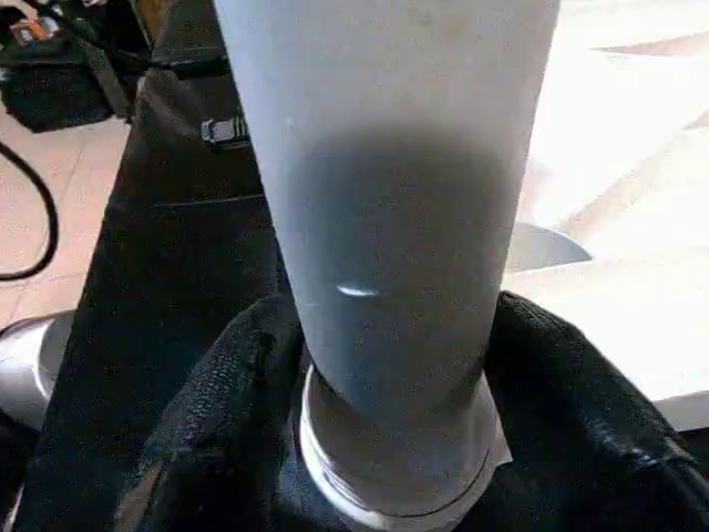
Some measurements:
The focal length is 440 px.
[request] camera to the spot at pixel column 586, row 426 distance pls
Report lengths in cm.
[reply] Maybe 6.6 centimeters.
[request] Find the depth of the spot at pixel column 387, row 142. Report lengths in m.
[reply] The depth is 0.052 meters.
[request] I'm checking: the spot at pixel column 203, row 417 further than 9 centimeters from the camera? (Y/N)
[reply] N
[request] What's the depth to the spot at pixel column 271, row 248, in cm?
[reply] It's 26.4 centimeters away.
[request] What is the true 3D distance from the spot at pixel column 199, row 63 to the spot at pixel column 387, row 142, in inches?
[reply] Roughly 17.1 inches in a straight line.
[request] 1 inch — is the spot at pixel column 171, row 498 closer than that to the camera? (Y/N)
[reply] N
